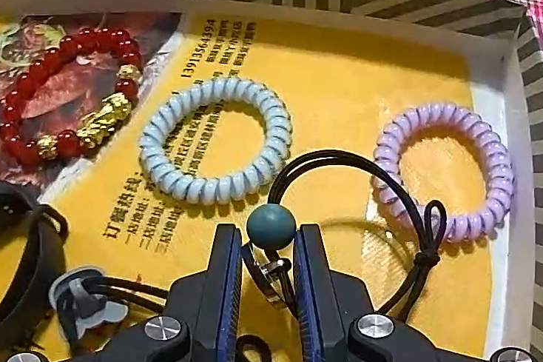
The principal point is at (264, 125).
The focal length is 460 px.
Measured from the camera, what are the coordinates of the teal bead along x right, y down, z forward? Please use centimetres.
Answer: (0.2, 2.6, 11.7)
